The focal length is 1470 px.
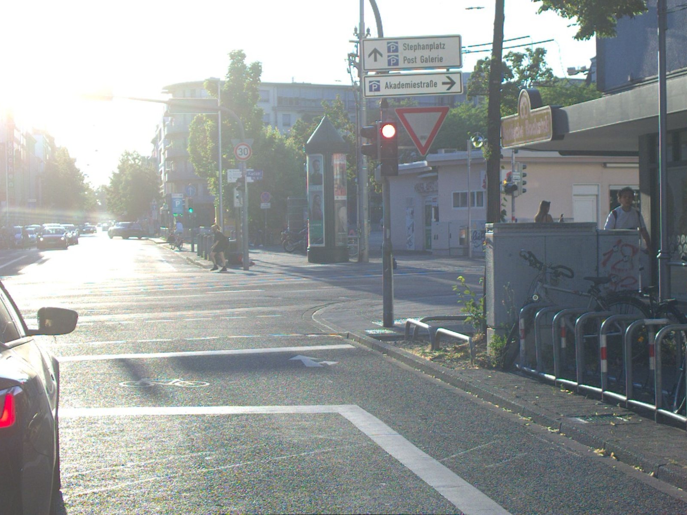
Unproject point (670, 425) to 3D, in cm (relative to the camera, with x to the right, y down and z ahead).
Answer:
(241, 123, 1085)

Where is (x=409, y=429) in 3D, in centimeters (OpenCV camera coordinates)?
(51, 133, 1145)

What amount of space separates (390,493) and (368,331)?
12529 mm

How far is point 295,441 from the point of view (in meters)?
10.8

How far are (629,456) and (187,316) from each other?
1625 centimetres

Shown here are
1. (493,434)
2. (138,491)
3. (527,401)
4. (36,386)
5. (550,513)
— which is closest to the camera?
(36,386)

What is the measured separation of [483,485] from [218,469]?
1.73 m

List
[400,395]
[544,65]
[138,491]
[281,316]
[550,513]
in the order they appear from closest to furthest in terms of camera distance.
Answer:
1. [550,513]
2. [138,491]
3. [400,395]
4. [281,316]
5. [544,65]

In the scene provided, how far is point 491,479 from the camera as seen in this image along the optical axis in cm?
912

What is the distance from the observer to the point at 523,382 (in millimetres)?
14022

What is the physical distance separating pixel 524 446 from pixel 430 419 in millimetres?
1579

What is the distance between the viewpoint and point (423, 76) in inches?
866

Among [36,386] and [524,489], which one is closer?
[36,386]

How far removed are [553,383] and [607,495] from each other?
5.28 m

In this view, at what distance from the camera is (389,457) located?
32.9 feet

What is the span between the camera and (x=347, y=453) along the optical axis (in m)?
10.2

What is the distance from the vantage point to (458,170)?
58713mm

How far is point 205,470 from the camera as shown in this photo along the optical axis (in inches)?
371

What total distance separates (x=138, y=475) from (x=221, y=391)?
4.86m

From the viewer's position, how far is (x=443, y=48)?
22.0 meters

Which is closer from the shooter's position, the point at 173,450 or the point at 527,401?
the point at 173,450

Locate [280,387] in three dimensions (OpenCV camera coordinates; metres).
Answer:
(-0.62, 1.26, 14.40)
